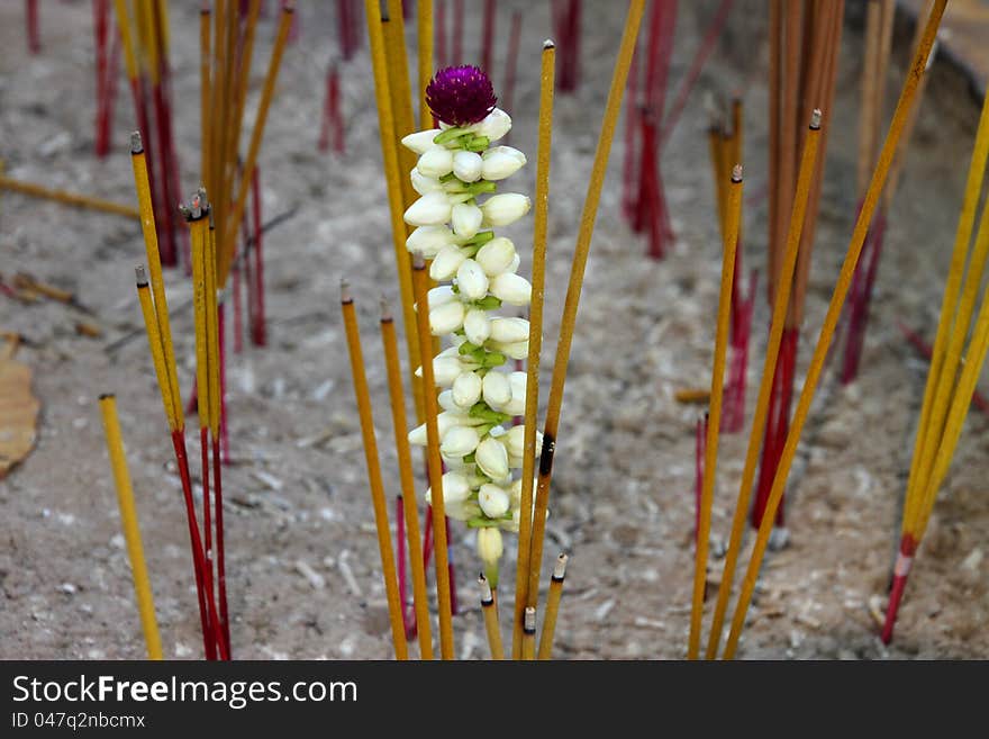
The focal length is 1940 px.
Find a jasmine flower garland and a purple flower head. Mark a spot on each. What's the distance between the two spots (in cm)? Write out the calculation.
Jasmine flower garland: pixel (474, 300), depth ≈ 63.2 cm
Purple flower head: pixel (460, 96), depth ≈ 59.7 cm
Difference in the image plane ≈ 6.2 cm
Depth difference = 63.2 − 59.7 = 3.5 cm
Distance = √(difference in the image plane² + depth difference²) = √(6.2² + 3.5²) = 7.1 cm
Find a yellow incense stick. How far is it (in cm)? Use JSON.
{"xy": [534, 342], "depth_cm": 63.4}
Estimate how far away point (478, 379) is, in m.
0.635
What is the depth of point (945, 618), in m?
0.831
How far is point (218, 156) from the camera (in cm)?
87.3
